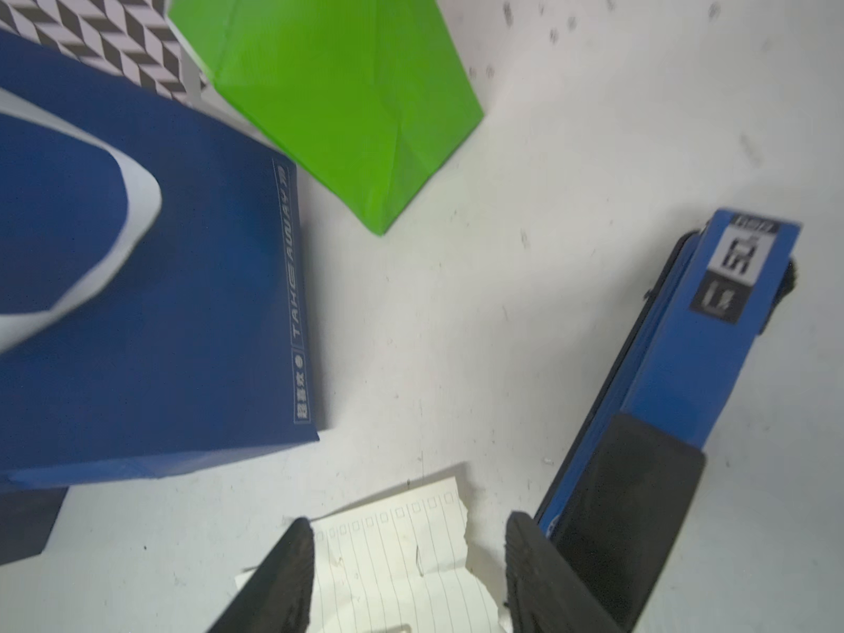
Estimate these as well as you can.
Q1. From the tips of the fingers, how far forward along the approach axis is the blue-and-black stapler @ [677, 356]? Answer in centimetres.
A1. 4.1

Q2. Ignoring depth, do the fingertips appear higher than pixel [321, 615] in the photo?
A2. yes

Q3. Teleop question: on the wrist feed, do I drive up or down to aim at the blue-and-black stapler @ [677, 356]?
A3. up

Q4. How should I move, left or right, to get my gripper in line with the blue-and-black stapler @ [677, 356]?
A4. right

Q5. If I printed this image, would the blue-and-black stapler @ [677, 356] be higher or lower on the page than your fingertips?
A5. higher

